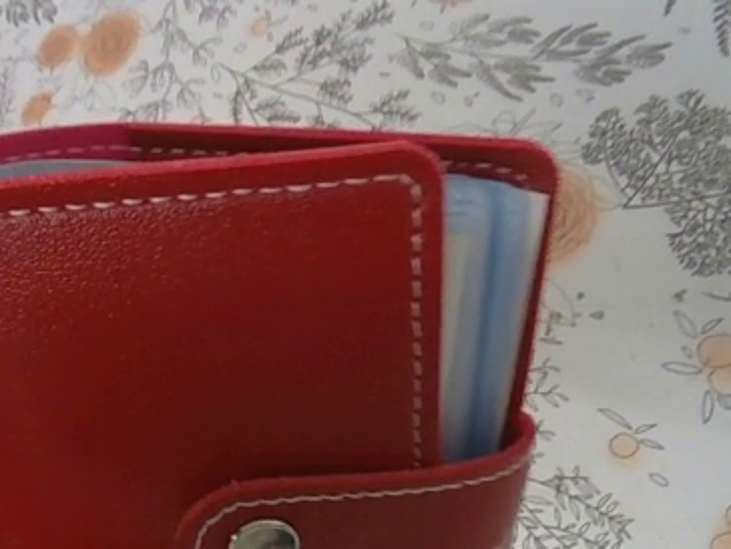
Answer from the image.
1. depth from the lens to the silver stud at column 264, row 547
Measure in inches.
Around 4.2 inches.
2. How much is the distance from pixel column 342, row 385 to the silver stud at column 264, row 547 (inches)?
Around 1.1 inches.
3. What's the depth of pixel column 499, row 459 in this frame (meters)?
Around 0.109 meters.
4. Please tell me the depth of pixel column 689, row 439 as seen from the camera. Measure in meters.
Around 0.255 meters.
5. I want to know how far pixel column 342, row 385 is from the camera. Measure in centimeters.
Around 9.8 centimeters.
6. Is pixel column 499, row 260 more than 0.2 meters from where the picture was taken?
No.
